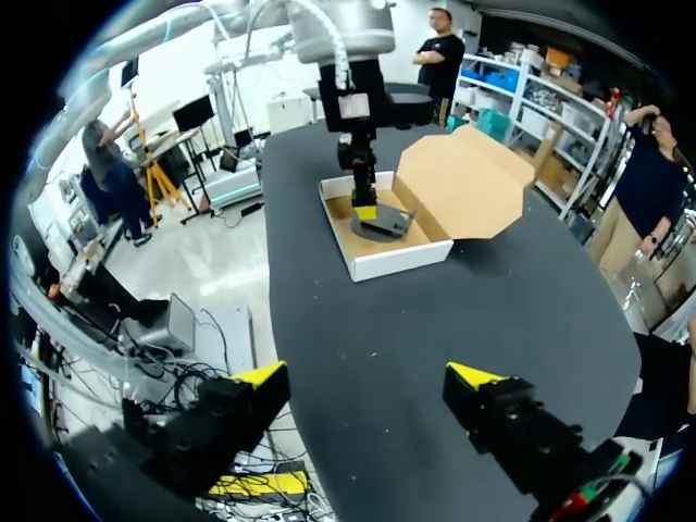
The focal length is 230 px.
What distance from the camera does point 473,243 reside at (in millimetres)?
350

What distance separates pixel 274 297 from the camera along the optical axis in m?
0.280

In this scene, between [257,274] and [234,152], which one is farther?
[234,152]

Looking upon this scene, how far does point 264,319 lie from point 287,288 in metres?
0.893

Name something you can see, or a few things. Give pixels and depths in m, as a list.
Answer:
- stand (383, 225): 0.333 m
- box (405, 258): 0.289 m

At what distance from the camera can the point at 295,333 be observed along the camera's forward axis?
0.829 feet

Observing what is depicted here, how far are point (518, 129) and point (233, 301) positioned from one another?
3456 millimetres

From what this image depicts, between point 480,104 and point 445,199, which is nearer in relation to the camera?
point 445,199

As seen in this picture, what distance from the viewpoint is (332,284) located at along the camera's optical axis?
0.294 m

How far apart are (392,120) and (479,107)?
3201 mm

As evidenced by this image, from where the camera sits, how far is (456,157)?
12.94 inches

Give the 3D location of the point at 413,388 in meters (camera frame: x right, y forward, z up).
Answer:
(0.053, 0.218, -0.116)

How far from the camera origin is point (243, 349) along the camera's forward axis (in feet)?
2.868

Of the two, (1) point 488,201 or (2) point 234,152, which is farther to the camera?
(2) point 234,152

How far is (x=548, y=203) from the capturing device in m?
1.924

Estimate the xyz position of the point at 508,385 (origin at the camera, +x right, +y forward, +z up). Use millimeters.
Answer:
(53, 65, -39)

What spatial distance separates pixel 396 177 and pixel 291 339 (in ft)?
1.105

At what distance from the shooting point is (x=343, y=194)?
1.322ft
